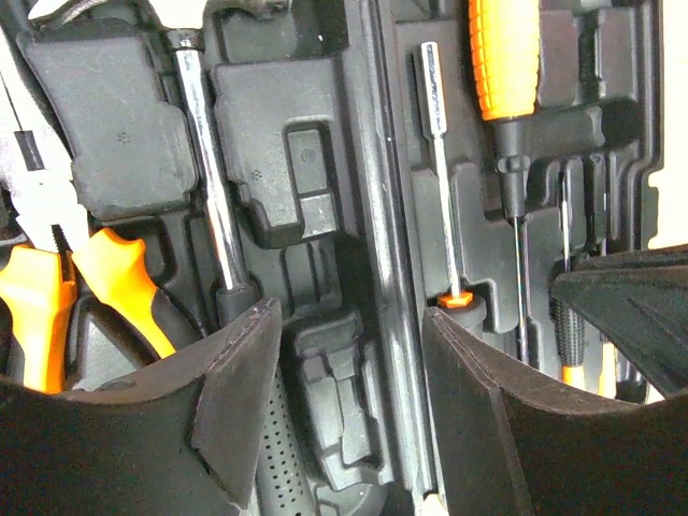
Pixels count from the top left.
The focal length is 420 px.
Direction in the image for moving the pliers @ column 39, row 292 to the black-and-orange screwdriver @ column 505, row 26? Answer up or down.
Up.
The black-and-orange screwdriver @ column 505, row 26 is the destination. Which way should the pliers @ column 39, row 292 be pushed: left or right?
Right.
